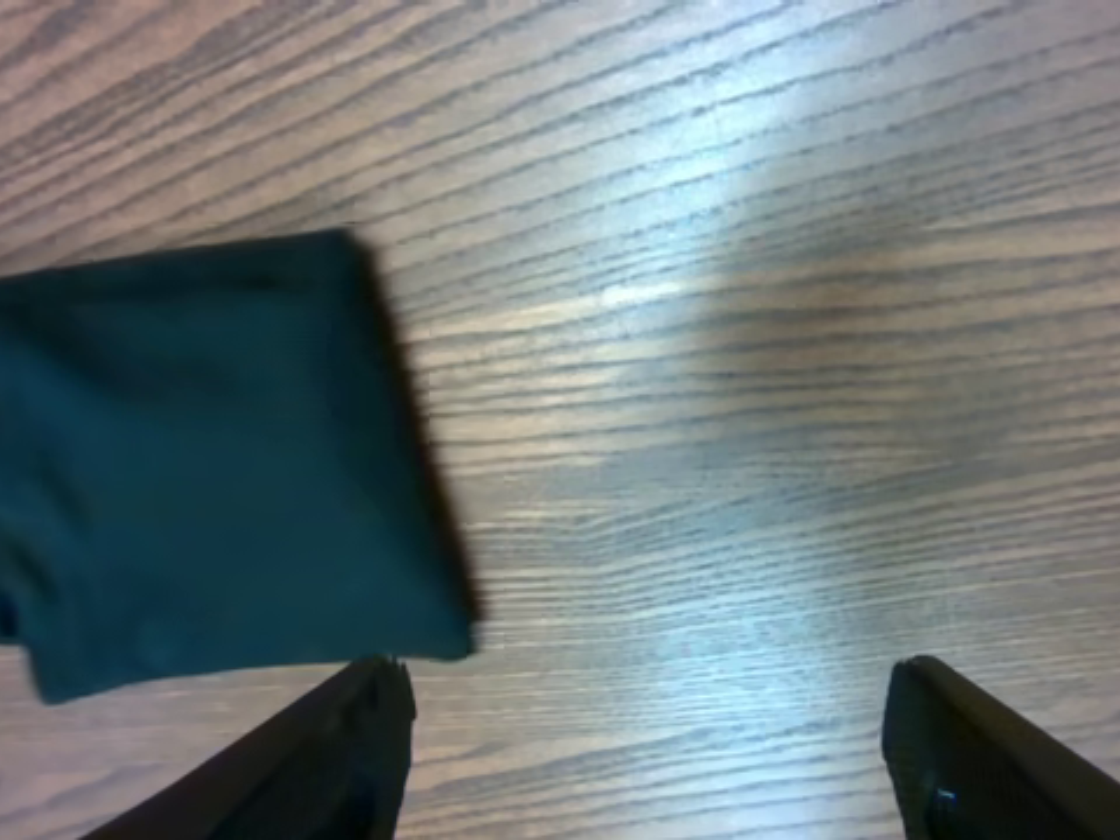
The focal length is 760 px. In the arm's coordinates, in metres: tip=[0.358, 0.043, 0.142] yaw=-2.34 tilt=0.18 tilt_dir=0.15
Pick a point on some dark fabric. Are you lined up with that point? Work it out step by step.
Dark fabric: at (178, 521)
Where the gripper would land: (716, 377)
Gap right in the image: about -0.195 m
Gap up in the image: about -0.061 m
Image right, in the arm's axes = (cos(yaw), sin(yaw)) = (cos(-2.34), sin(-2.34)) = (-0.696, -0.718)
Image up, in the arm's axes = (-sin(yaw), cos(yaw)) = (0.718, -0.696)
Move = gap right * image right + gap up * image up = -0.195 * (-0.696, -0.718) + (-0.061) * (0.718, -0.696) = (0.092, 0.182) m
Target = tip + move = (0.358, 0.043) + (0.092, 0.182) = (0.450, 0.225) m
Distance to move = sqrt(0.092^2 + 0.182^2) = 0.204 m
Lined up (within 0.02 m)? 0.204 >= 0.02, so no
